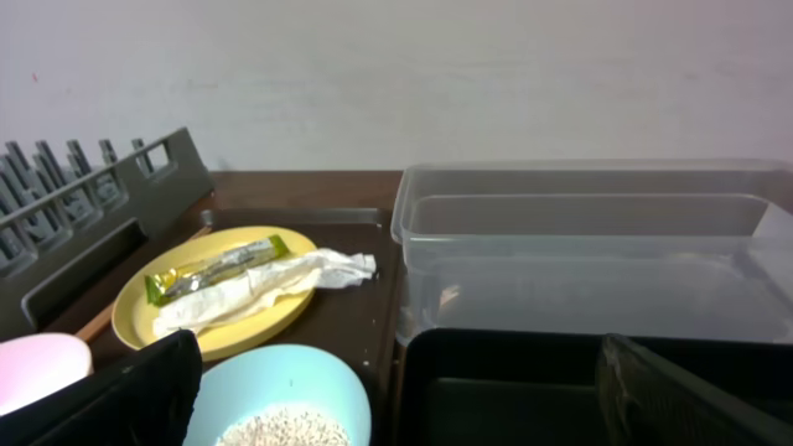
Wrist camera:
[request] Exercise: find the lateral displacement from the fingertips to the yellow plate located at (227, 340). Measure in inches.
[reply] 5.4 to the left
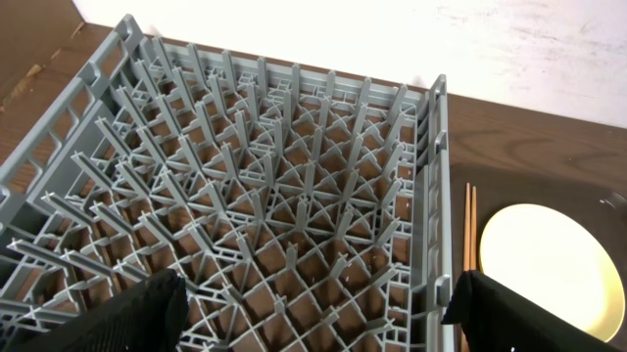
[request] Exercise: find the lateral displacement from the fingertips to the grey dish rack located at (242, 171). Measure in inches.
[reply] 4.1 to the left
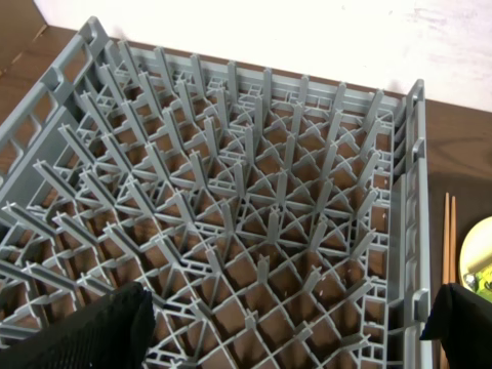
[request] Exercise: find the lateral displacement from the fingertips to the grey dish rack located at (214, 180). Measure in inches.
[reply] 4.0 to the left
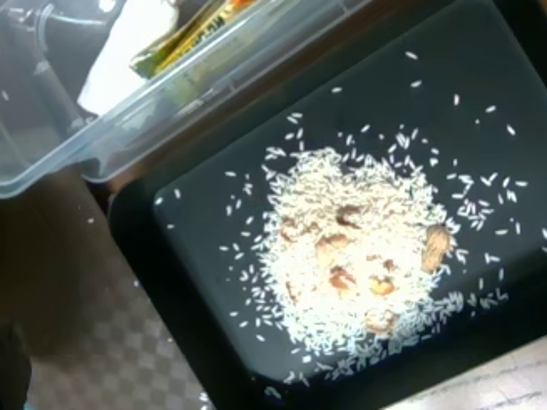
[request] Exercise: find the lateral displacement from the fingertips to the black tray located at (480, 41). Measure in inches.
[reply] 4.2 to the right
